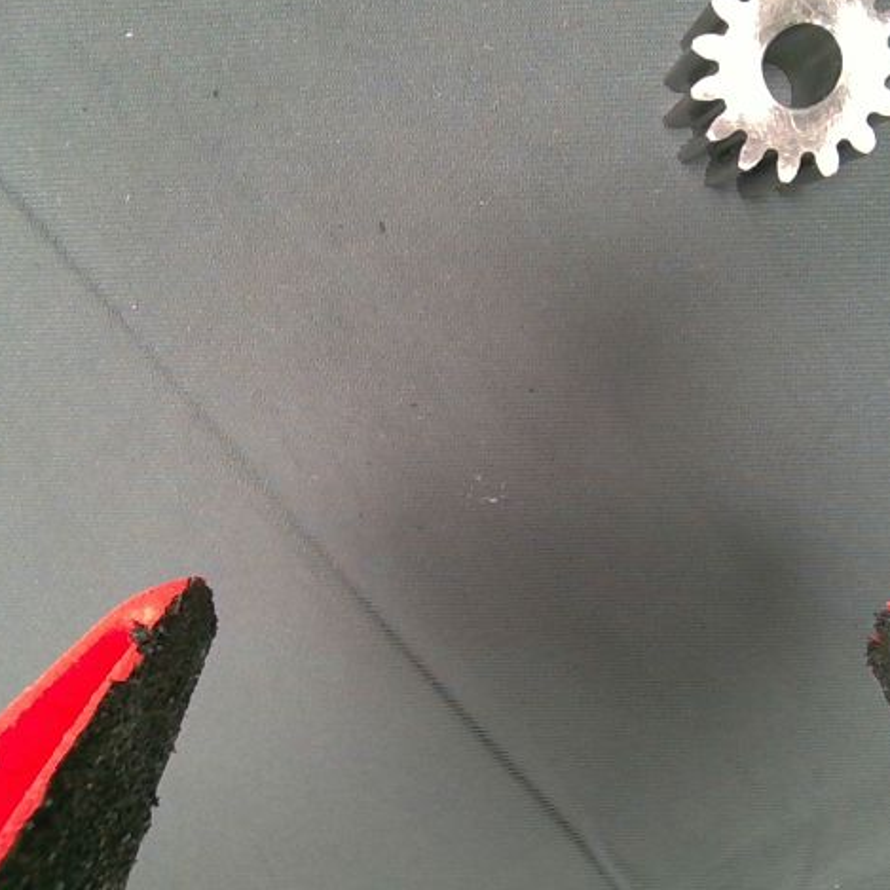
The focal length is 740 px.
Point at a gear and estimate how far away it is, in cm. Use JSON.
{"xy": [815, 31], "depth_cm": 13.8}
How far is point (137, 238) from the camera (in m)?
0.172
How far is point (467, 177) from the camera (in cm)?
16.7
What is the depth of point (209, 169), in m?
0.168
